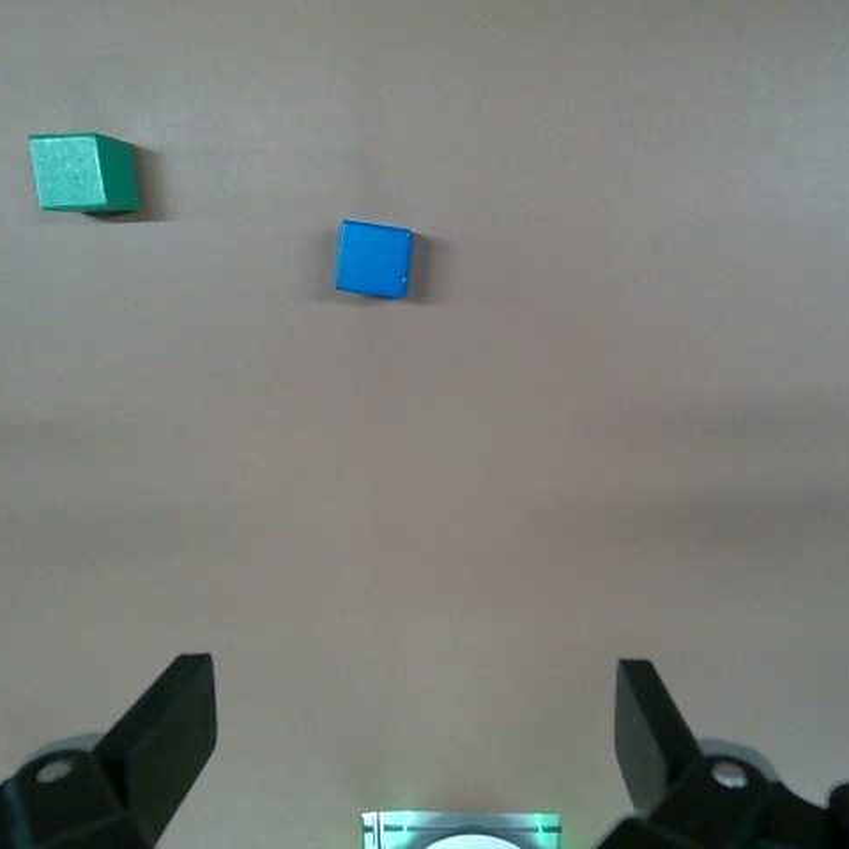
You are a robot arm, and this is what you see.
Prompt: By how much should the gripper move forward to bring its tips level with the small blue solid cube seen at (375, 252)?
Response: 349 millimeters.

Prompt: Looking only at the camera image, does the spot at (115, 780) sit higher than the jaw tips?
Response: No.

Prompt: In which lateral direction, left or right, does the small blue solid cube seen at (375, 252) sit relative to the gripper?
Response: Left.

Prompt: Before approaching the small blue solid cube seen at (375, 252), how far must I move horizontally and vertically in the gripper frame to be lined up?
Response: Left 52 millimeters and up 147 millimeters.

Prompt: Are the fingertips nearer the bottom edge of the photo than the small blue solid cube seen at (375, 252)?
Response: Yes.

